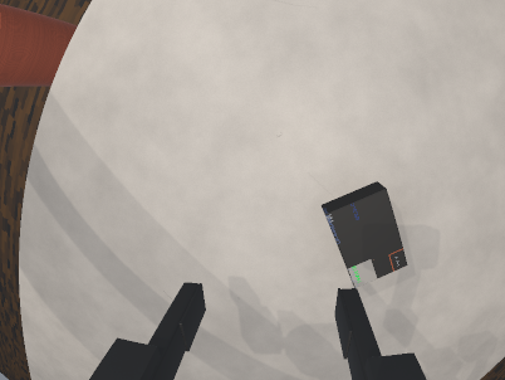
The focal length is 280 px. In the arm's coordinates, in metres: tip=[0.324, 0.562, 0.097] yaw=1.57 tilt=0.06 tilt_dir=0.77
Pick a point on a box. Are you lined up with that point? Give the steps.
Box: pixel (366, 233)
Spot straight below the gripper: (271, 255)
Error right in the picture ≈ 0.065 m
Error up in the picture ≈ 0.029 m
Picture right, in the arm's axes = (cos(yaw), sin(yaw)) = (cos(1.57), sin(1.57)) = (0.001, 1.000)
Picture up, in the arm's axes = (-sin(yaw), cos(yaw)) = (-1.000, 0.001)
Move = error right × picture right + error up × picture up = 0.065 × (0.001, 1.000) + 0.029 × (-1.000, 0.001) = (-0.029, 0.065) m
New position = tip + move = (0.324, 0.562) + (-0.029, 0.065) = (0.295, 0.627) m
Length of the move = √((-0.029)² + 0.065²) = 0.071 m
Lined up (within 0.02 m)? 0.071 ≥ 0.02, so no
